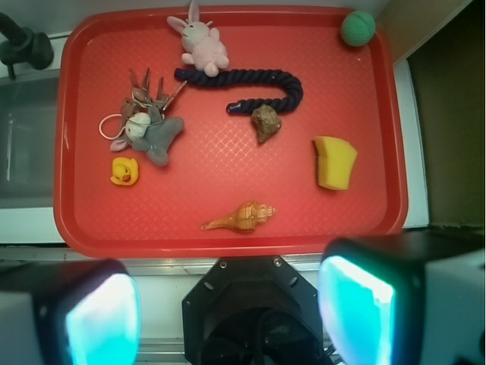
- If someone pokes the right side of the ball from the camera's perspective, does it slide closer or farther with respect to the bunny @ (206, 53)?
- Closer.
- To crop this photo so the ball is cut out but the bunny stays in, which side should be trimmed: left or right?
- Right.
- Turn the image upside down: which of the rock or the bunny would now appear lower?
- The bunny.
